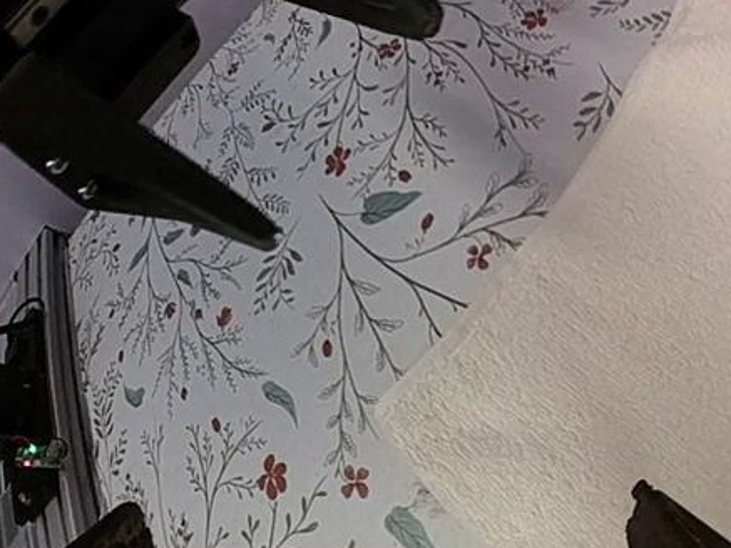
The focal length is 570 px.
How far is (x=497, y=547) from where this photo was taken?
17.5 centimetres

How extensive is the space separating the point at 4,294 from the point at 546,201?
620 mm

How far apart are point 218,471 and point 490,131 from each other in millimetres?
208

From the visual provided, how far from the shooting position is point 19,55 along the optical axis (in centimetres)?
12.6

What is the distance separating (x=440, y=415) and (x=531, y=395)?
3.6 centimetres

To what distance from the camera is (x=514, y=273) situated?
7.92 inches

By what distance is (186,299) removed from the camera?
1.101 feet

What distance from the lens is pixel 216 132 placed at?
1.294 ft

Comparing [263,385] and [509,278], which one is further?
[263,385]

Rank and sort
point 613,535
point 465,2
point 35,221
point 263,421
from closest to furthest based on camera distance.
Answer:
point 613,535
point 263,421
point 465,2
point 35,221

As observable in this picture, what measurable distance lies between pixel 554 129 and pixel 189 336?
22.7 centimetres

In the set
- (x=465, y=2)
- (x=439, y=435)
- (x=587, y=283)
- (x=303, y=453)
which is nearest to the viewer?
(x=587, y=283)

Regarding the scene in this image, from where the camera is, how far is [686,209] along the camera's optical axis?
16.8 centimetres

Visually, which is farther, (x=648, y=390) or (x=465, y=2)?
(x=465, y=2)

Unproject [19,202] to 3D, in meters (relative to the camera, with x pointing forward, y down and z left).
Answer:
(0.529, -0.071, 0.370)

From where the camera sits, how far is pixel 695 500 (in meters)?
0.13

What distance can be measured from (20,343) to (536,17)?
0.49 m

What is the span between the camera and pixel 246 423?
0.27 metres

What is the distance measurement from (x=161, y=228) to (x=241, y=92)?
0.11 meters

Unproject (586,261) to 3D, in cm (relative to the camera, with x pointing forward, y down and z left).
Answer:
(18.5, -0.4, -7.5)

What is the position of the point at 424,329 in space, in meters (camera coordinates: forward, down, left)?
(0.227, 0.022, -0.023)

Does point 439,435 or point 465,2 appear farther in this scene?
point 465,2

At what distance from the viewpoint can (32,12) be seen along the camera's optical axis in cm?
12.2
